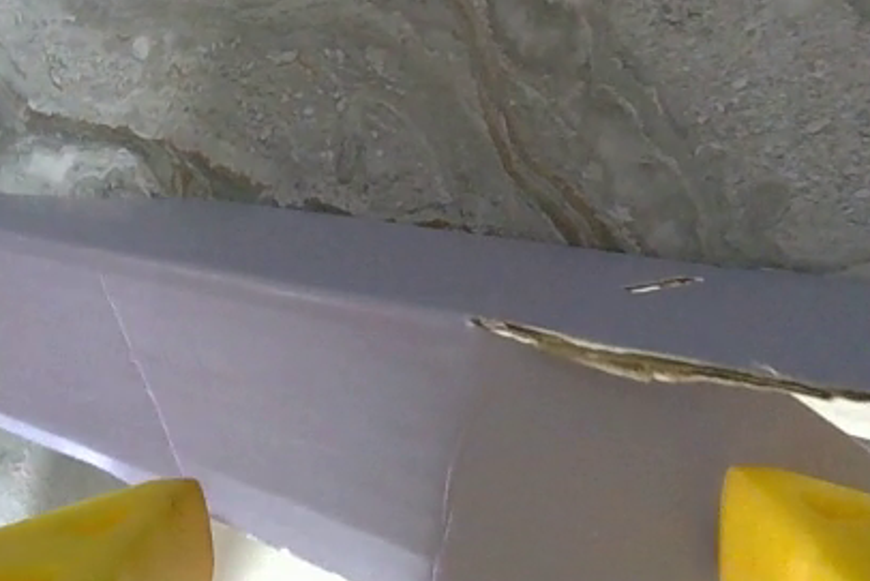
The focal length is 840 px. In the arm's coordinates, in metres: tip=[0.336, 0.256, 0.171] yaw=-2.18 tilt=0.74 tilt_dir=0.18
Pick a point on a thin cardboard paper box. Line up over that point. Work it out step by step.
Thin cardboard paper box: pixel (311, 363)
Where the gripper would land: (513, 489)
Error right in the picture ≈ -0.031 m
Error up in the picture ≈ 0.013 m
Picture right, in the arm's axes = (cos(yaw), sin(yaw)) = (cos(-2.18), sin(-2.18)) = (-0.572, -0.820)
Picture up, in the arm's axes = (-sin(yaw), cos(yaw)) = (0.820, -0.572)
Move = error right × picture right + error up × picture up = -0.031 × (-0.572, -0.820) + 0.013 × (0.820, -0.572) = (0.028, 0.018) m
Target = tip + move = (0.336, 0.256) + (0.028, 0.018) = (0.364, 0.274) m
Distance to move = √(0.028² + 0.018²) = 0.033 m
Lined up to begin with (within 0.02 m)? 0.033 ≥ 0.02, so no
